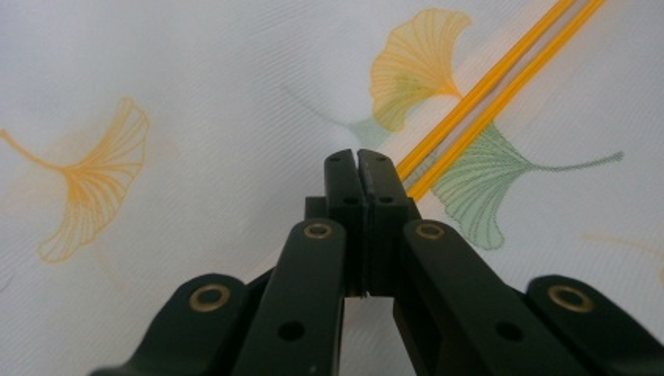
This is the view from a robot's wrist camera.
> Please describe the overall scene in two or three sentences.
A black gripper with brass-coloured rings at its joints extends over a pale surface printed with yellow and green ginkgo leaves. Two thin, parallel yellow-orange strands run from near the gripper's tips towards the top right of the view.
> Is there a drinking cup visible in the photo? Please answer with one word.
No
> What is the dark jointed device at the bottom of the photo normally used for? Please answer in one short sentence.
It is normally used for grasping and holding objects.
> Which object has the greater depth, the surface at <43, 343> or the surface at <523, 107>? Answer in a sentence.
Of the surface at <43, 343> and the surface at <523, 107>, the camera is farther from the surface at <523, 107>.
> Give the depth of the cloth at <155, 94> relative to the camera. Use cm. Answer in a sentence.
From the viewpoint of this photo, the cloth at <155, 94> is 12.2 centimetres away.
